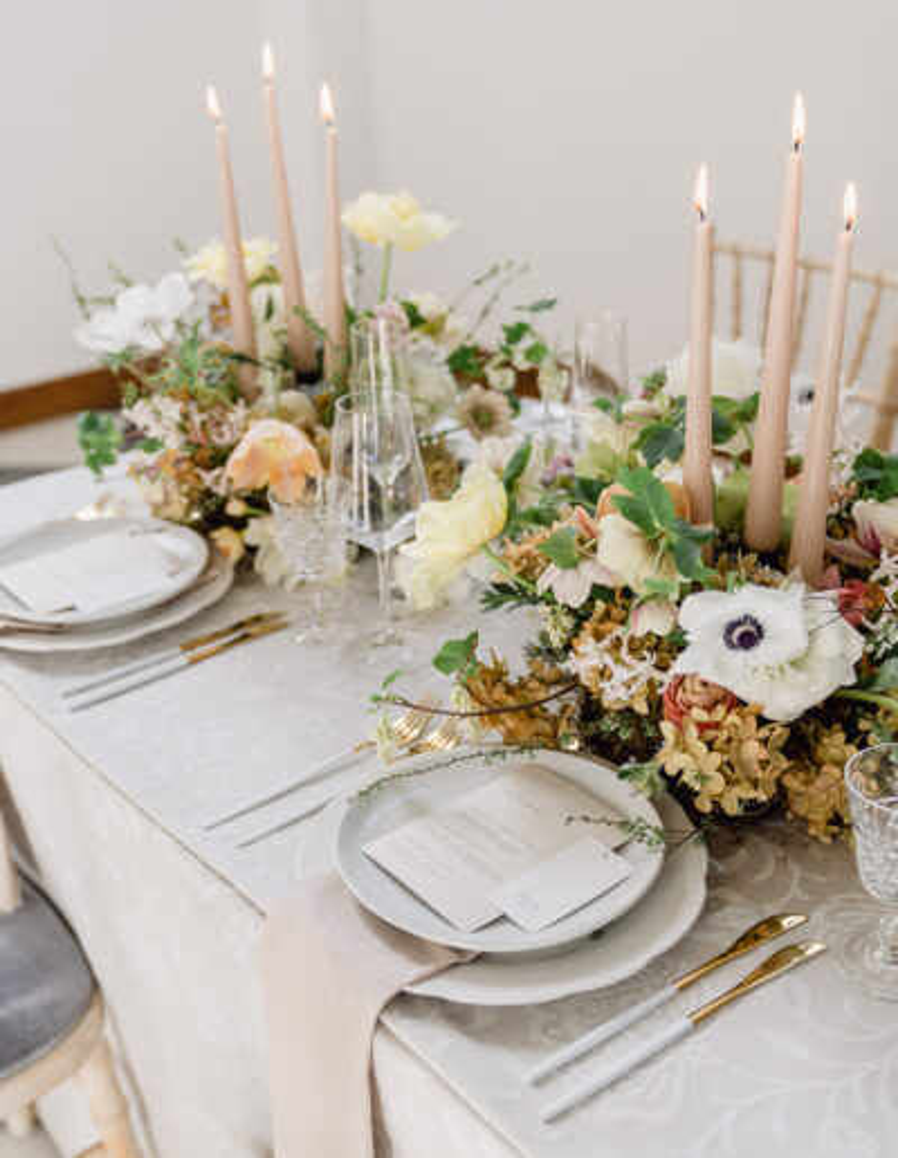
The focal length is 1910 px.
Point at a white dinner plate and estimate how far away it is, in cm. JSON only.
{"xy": [575, 957], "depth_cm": 122.3}
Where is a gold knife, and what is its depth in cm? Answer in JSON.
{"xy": [681, 1026], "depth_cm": 117.6}
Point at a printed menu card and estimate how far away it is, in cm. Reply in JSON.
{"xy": [508, 851], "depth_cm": 130.1}
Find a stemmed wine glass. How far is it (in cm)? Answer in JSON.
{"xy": [380, 492], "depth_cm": 154.2}
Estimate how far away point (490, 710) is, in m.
1.37
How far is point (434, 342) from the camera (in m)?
1.92
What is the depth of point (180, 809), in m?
1.43
